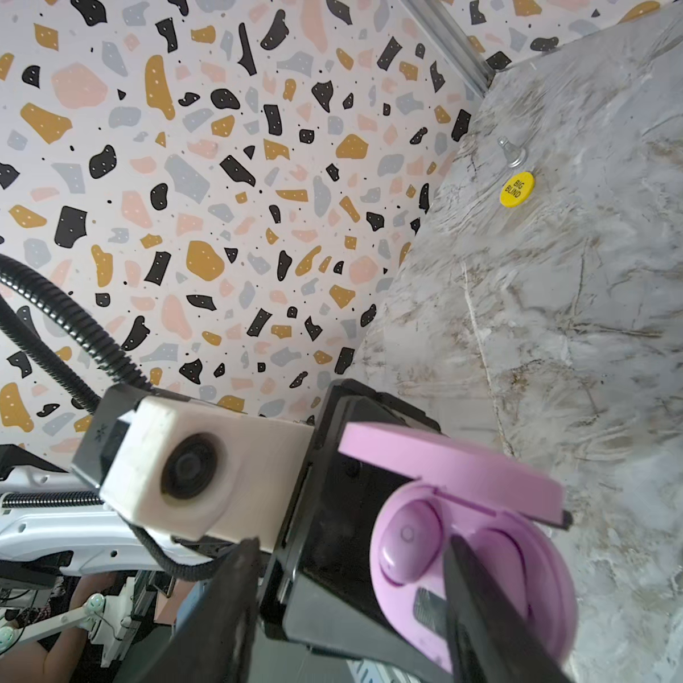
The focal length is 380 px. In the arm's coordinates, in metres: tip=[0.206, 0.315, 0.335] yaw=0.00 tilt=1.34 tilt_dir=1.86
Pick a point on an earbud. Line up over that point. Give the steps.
Earbud: at (411, 542)
Spot straight below the gripper: (410, 571)
Error right in the picture ≈ 0.002 m
Error up in the picture ≈ 0.007 m
Picture right, in the arm's axes = (cos(yaw), sin(yaw)) = (cos(0.00), sin(0.00)) = (1.000, 0.000)
Picture up, in the arm's axes = (-sin(yaw), cos(yaw)) = (0.000, 1.000)
Move = error right × picture right + error up × picture up = 0.002 × (1.000, 0.000) + 0.007 × (0.000, 1.000) = (0.002, 0.007) m
New position = tip + move = (0.206, 0.315) + (0.002, 0.007) = (0.208, 0.322) m
Distance to move = √(0.002² + 0.007²) = 0.007 m
Already lined up (within 0.02 m)? 0.007 < 0.02, so yes
